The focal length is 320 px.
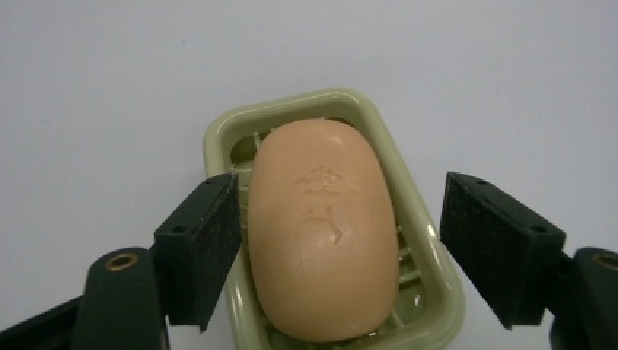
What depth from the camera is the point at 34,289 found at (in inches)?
5.73

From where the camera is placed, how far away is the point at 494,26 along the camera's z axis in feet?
0.745

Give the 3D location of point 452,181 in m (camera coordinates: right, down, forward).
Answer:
(0.041, 0.002, 0.090)

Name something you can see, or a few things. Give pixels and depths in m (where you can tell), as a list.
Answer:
- peach-coloured soap bar (324, 225)
- pale green soap dish (217, 134): 0.147 m

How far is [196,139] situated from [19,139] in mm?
103

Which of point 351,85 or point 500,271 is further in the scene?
point 351,85

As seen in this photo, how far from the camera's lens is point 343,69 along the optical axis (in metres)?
0.208

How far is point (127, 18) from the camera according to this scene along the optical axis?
23.0 cm

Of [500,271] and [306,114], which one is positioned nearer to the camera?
[500,271]

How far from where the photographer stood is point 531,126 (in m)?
0.188

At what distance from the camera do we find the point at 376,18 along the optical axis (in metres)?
0.231

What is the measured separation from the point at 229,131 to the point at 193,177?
39 mm

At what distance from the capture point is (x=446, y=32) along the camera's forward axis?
0.224 meters

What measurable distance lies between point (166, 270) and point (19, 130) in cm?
19.1

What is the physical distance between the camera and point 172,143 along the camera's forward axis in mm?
182

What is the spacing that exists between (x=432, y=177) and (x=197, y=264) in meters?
0.140

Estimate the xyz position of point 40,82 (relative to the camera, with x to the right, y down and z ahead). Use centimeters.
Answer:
(-17.4, -6.0, 20.2)

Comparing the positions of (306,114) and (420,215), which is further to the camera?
(306,114)
